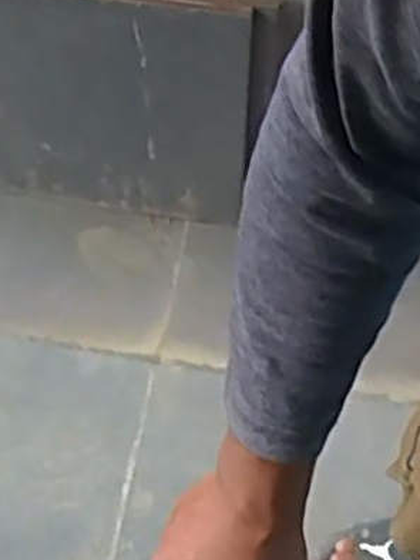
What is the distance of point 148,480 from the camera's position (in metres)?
1.34

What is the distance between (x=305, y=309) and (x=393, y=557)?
34.58 inches

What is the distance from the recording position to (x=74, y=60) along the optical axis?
4.328ft

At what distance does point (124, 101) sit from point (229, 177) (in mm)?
209

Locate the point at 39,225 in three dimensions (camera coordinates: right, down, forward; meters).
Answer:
(-0.280, -0.088, 1.528)

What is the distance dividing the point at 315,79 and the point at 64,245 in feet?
3.85

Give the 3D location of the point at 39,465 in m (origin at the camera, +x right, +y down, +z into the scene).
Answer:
(-0.254, 0.276, 1.380)

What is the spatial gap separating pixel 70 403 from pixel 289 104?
107.2 centimetres

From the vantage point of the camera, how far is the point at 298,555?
0.50 m

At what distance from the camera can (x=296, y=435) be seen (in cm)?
47.2

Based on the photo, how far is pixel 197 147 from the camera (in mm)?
1427

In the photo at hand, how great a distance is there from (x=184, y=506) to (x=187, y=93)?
3.005ft

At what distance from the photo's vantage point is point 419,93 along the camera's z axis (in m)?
0.35

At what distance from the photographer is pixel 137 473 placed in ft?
4.38

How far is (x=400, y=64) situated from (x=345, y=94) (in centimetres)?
3.5

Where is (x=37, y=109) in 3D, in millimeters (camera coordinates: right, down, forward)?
(-258, -256, 1402)

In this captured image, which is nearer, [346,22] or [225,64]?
[346,22]

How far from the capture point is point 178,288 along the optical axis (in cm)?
148.2

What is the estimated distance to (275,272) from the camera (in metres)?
0.45
